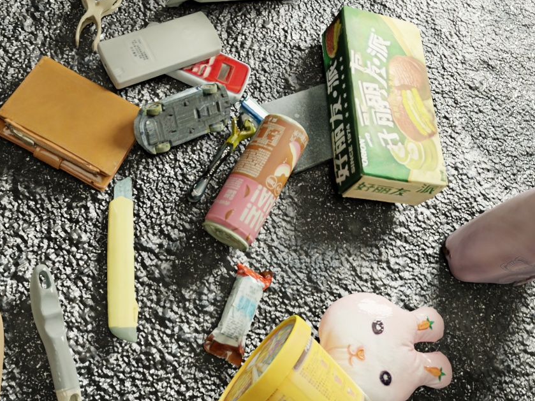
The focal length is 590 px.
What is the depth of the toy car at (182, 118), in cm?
64.7
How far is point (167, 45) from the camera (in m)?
0.656
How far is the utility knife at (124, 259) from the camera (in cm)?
59.3
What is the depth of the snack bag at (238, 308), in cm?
60.3
